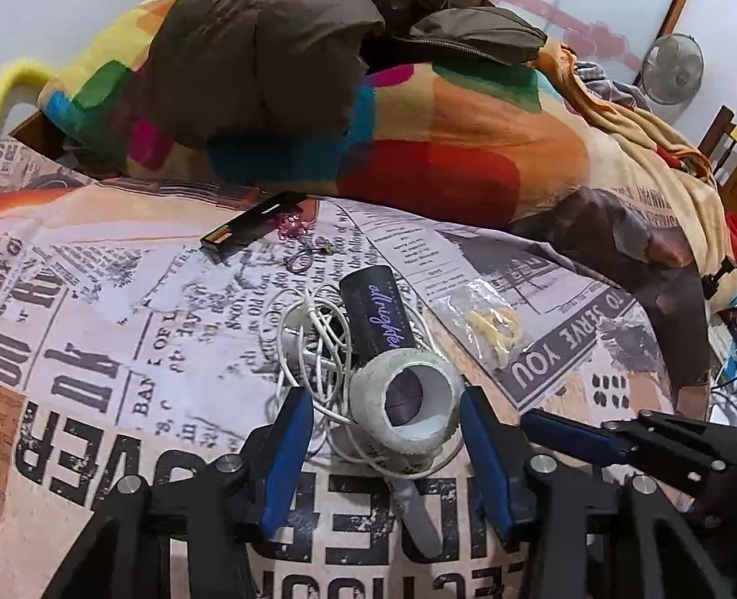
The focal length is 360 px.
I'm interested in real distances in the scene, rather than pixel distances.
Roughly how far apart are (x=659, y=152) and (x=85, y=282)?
0.807 m

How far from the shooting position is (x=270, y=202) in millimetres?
239

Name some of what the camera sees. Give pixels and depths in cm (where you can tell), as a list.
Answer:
- tangled white cable [323, 333]
- newspaper-print bedspread [98, 338]: 15.6 cm
- grey-white hollow roll [407, 405]: 12.1 cm

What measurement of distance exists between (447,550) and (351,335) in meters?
0.107

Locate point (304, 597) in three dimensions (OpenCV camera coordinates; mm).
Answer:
(-28, 120, 104)

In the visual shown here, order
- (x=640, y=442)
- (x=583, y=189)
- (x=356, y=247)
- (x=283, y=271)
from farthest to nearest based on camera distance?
1. (x=583, y=189)
2. (x=356, y=247)
3. (x=283, y=271)
4. (x=640, y=442)

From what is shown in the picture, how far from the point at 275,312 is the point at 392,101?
0.740ft

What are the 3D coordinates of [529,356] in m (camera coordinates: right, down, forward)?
(0.099, 0.035, 0.202)

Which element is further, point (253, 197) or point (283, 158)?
point (283, 158)

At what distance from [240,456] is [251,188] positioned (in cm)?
21.9

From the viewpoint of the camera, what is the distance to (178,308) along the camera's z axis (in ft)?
0.583

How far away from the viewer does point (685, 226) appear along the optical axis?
0.321 meters

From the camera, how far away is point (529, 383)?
0.620ft

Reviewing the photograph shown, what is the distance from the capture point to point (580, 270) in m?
0.285

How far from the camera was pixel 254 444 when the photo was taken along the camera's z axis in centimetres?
8.7

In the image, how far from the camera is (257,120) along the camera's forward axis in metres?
0.224

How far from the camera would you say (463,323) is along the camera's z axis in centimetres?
20.7

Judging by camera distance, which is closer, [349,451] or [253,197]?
[349,451]
